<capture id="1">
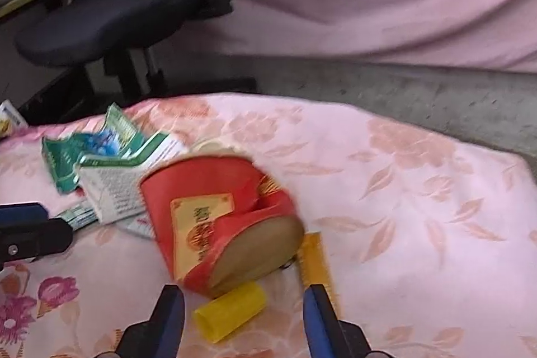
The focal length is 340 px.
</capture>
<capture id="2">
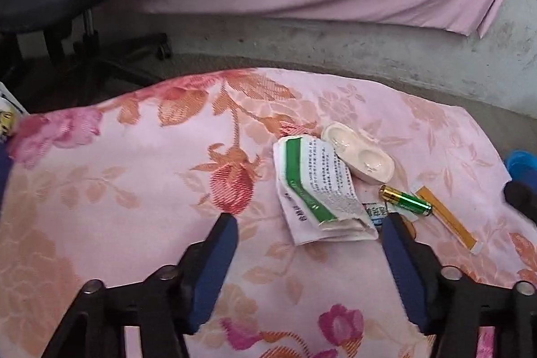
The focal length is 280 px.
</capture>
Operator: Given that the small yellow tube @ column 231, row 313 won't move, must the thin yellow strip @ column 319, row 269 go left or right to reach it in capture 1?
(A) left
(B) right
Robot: (A) left
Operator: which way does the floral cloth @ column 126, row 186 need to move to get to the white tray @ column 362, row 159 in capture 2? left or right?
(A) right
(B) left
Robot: (A) right
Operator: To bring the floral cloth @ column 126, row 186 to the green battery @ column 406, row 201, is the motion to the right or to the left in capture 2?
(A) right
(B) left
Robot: (A) right
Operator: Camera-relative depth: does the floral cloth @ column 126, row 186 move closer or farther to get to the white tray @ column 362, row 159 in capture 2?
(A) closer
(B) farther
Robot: (B) farther
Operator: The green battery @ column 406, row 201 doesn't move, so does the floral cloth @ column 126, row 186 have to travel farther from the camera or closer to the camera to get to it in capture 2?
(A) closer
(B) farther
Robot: (B) farther
